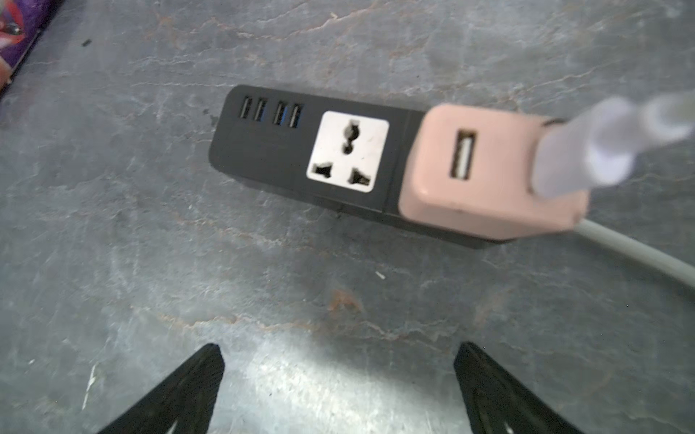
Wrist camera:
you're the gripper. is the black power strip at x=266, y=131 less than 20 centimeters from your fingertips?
Yes.
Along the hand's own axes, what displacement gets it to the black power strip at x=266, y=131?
4.1 centimeters to the left, 6.8 centimeters up, 7.2 centimeters forward.
